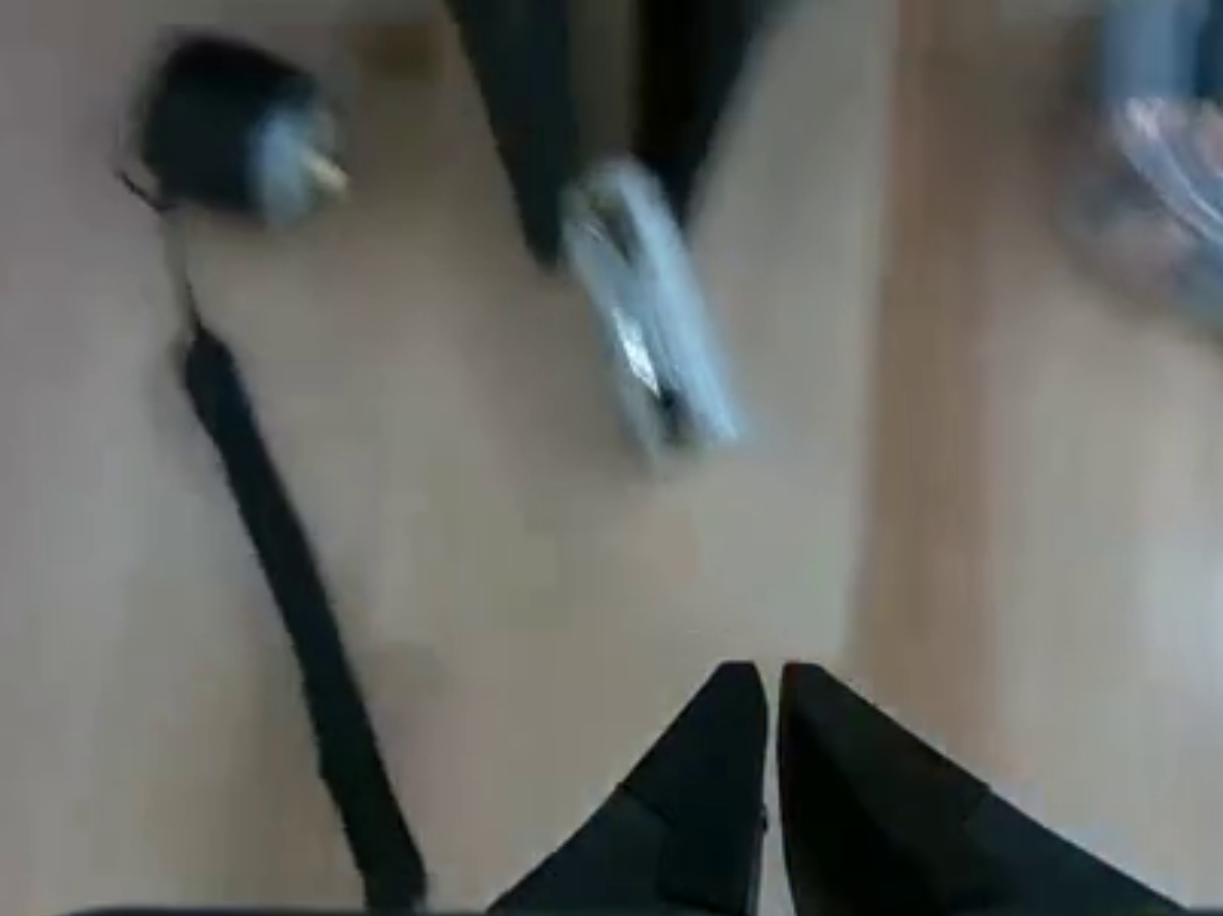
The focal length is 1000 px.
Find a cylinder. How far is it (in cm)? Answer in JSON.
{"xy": [652, 336], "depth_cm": 18.8}
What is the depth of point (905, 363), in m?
0.209
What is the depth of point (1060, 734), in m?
0.208
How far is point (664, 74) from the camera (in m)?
0.184
